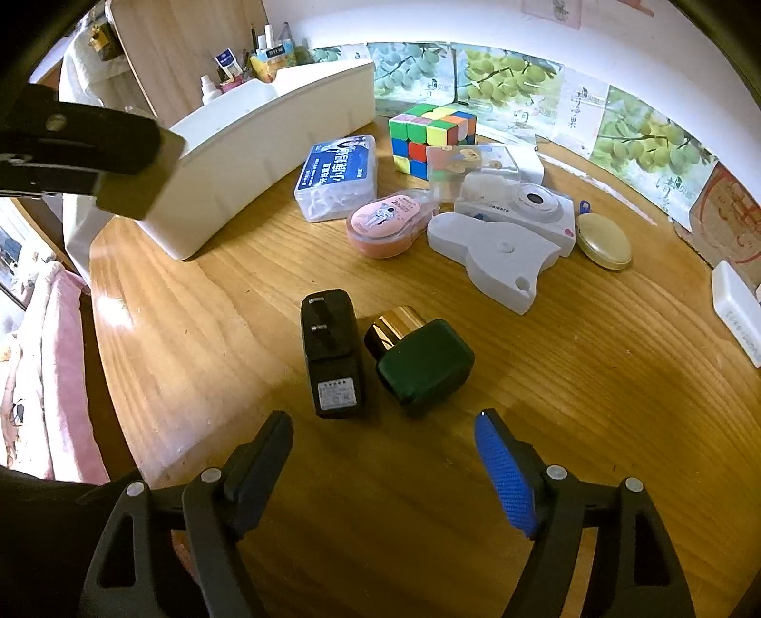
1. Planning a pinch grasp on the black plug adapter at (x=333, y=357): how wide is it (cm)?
2.6 cm
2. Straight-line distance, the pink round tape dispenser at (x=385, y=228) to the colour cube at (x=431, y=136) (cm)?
I get 9.0 cm.
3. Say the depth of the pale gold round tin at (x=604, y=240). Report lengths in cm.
The depth is 16.4 cm.
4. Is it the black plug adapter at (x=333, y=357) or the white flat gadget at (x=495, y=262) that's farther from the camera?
I think the white flat gadget.
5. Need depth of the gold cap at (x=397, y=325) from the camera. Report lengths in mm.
The gold cap at (x=397, y=325) sits about 130 mm away.
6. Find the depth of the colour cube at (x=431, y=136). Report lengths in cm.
18.4 cm or so.
